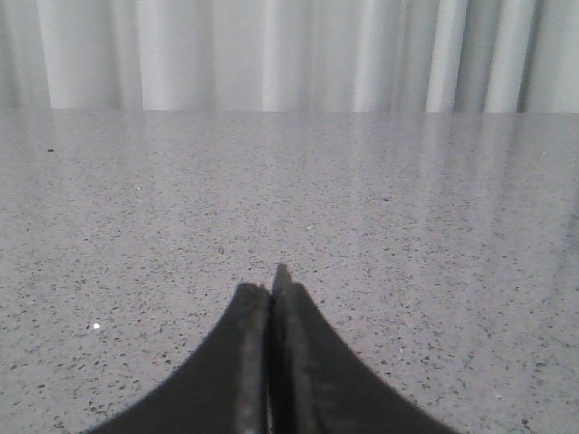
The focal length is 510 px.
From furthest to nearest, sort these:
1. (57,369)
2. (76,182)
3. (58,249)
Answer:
(76,182)
(58,249)
(57,369)

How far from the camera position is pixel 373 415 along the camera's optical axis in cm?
6.9

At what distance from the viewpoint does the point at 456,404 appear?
0.215m

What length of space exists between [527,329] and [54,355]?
23.1 centimetres

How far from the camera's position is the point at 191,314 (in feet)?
0.885

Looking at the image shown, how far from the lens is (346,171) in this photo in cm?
49.0

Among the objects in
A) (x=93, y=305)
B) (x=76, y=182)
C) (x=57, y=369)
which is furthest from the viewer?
(x=76, y=182)

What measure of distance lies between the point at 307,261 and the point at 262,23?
1.560 ft

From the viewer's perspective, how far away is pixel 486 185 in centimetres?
45.6

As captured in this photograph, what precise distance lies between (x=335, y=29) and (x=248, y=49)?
12.5 cm

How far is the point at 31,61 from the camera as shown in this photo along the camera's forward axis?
71.1cm

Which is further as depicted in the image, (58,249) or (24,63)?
(24,63)

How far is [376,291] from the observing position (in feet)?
0.961

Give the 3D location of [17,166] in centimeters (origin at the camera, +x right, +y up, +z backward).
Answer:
(-26.7, 5.0, -49.3)

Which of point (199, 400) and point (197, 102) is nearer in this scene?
point (199, 400)

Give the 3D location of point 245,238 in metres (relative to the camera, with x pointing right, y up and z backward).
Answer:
(-0.030, -0.015, -0.353)

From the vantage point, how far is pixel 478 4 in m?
0.701

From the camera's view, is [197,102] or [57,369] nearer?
[57,369]

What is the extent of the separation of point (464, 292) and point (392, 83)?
0.509 metres

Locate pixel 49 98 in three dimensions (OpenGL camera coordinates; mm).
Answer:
(-350, 172, -729)

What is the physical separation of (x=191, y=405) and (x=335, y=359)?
2.6cm

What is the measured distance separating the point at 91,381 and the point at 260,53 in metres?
0.576

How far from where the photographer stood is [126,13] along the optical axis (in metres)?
0.687
